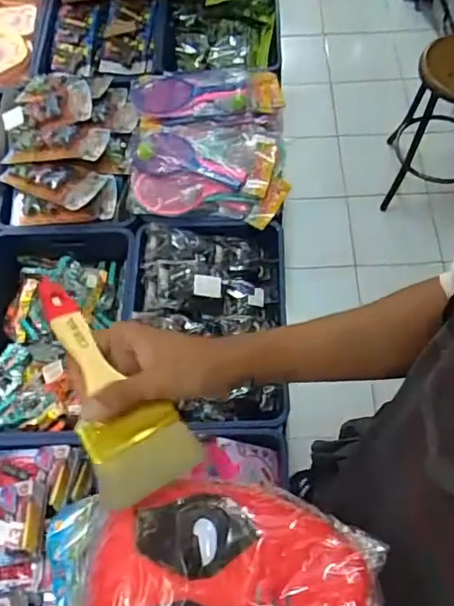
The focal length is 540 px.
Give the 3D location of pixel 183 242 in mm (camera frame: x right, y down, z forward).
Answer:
(-116, -161, 1501)

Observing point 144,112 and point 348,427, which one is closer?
point 348,427

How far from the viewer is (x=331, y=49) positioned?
224.9 cm

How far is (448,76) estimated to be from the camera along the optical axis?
1493 millimetres

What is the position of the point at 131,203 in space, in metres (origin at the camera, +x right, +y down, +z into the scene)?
(-0.263, -0.271, 1.546)

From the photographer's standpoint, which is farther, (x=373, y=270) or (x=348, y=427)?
(x=373, y=270)

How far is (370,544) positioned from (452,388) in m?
0.133

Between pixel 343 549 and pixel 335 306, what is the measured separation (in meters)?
1.477

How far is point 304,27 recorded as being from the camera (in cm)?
229.3

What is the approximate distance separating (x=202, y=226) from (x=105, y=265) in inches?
12.31

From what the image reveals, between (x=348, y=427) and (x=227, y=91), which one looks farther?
(x=227, y=91)

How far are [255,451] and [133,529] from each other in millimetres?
911

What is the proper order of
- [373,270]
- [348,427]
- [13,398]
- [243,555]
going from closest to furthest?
[243,555]
[348,427]
[13,398]
[373,270]

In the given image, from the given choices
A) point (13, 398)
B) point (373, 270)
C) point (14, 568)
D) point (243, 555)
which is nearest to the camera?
point (243, 555)

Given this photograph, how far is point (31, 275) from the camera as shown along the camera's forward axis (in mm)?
1622

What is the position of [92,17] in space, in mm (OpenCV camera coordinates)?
(-451, -959, 1941)

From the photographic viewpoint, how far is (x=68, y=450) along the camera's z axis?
1234mm

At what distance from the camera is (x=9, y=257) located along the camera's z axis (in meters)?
1.597

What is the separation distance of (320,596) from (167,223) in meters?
1.265

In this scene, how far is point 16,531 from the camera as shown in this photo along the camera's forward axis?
1.090 m

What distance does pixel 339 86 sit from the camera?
2172 millimetres

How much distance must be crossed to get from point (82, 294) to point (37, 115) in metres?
0.534

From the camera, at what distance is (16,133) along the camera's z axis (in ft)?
5.380
